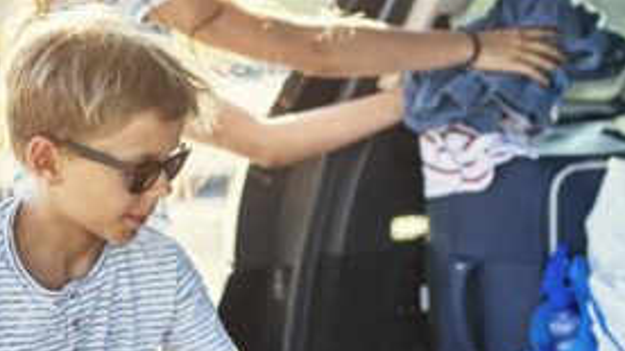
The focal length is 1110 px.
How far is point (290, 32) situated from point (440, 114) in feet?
1.53

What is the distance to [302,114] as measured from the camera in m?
2.45

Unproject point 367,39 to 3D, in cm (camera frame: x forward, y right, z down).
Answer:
(221, 11, -27)

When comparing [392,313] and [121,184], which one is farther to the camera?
[392,313]

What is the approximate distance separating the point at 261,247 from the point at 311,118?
0.34 meters

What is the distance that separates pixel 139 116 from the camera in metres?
1.58

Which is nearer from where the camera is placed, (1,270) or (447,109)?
(1,270)

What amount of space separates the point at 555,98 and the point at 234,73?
718 mm

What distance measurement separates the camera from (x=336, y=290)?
8.31 feet

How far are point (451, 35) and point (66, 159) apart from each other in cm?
102

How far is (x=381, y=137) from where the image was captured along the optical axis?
2585 millimetres

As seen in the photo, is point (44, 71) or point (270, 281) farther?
point (270, 281)

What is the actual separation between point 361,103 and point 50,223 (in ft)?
3.29

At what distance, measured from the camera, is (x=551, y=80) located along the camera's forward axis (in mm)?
2482

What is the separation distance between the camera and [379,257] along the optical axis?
262 centimetres

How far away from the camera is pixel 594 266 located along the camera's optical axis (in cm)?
245

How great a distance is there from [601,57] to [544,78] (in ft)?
0.81

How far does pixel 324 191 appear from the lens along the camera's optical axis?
252 centimetres

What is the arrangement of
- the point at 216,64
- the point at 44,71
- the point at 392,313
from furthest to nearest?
the point at 392,313
the point at 216,64
the point at 44,71

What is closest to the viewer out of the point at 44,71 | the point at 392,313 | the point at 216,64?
the point at 44,71

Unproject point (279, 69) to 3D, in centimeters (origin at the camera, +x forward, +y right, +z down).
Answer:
(249, -7, -24)

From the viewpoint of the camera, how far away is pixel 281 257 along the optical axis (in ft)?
8.38

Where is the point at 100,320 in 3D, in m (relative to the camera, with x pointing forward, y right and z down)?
(1.73, -0.33, 0.23)
